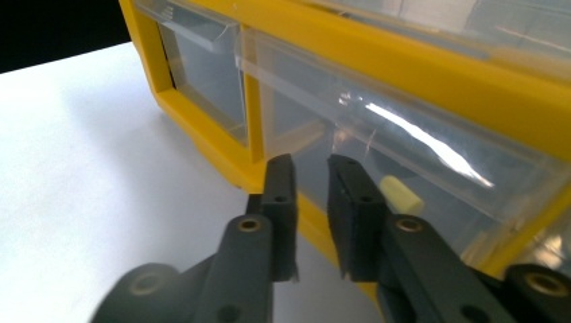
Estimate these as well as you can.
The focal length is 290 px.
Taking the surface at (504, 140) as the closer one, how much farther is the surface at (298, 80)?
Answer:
1.7 inches
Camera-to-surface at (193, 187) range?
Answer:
7.7 inches
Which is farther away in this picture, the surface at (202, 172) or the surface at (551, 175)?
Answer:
The surface at (202, 172)
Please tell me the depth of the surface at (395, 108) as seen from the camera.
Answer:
3.5 inches
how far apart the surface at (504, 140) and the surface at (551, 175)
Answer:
0.5 inches
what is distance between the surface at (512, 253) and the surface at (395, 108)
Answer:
1.9 inches
